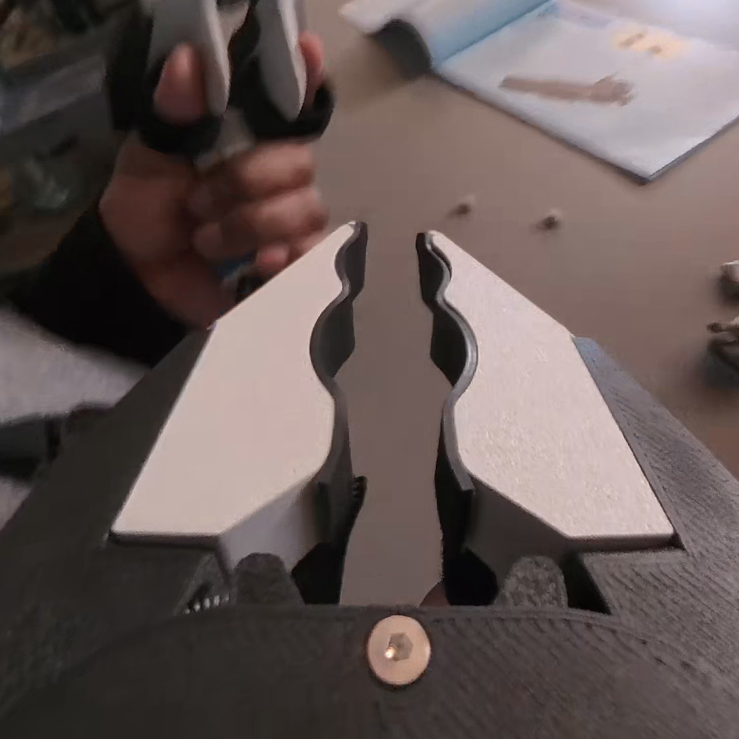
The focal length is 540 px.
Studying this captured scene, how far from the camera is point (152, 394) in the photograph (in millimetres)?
86

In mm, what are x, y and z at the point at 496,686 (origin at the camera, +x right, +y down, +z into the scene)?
(12, 28, 53)

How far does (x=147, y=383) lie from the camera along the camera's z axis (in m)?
0.088

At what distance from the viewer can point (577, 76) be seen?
0.315 meters

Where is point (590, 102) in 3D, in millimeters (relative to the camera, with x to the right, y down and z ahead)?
(137, -165, 298)

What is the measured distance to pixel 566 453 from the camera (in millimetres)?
77

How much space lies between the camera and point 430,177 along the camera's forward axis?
30.4cm

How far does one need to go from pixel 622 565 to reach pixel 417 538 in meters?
0.146

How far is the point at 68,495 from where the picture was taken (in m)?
0.073

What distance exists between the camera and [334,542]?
0.213m

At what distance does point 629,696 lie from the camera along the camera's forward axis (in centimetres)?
5.2

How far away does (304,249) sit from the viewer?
21.9 cm

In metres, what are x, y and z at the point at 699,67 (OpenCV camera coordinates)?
(0.203, -0.186, 0.290)
